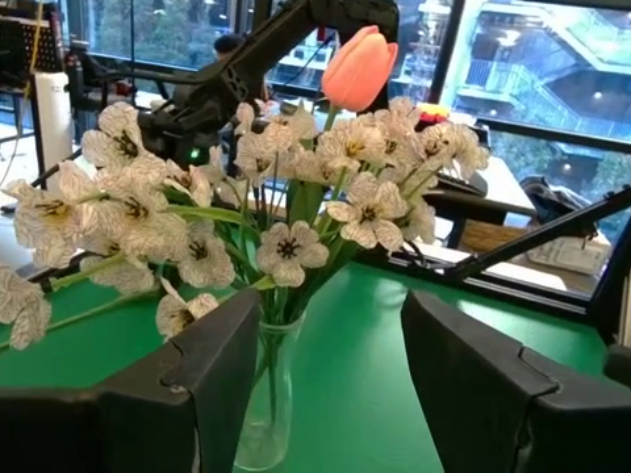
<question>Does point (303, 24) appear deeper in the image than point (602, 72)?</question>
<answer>Nope.</answer>
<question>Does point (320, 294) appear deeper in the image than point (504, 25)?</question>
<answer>Nope.</answer>
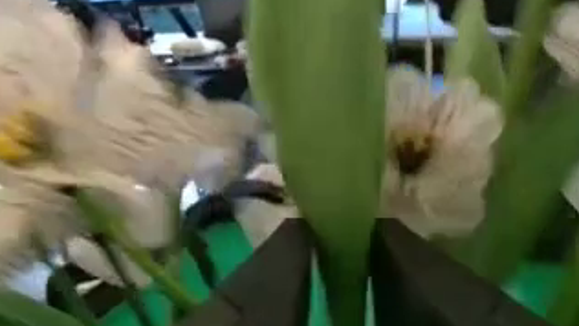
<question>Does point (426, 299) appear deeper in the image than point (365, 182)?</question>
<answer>Nope.</answer>
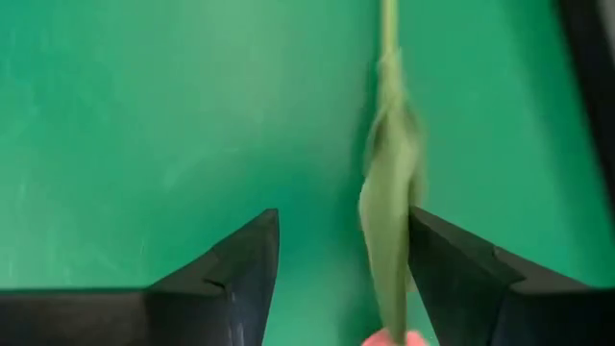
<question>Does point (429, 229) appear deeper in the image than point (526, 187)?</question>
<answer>Nope.</answer>
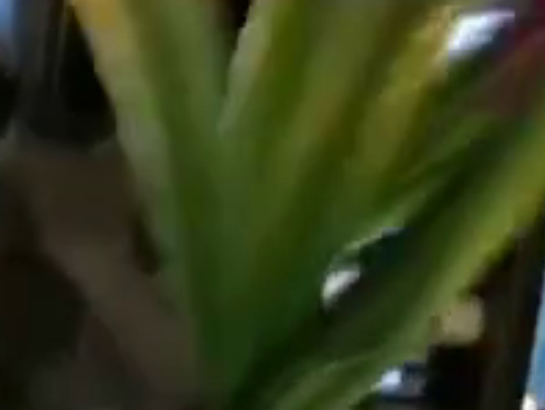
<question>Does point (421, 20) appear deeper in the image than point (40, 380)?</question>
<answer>Nope.</answer>
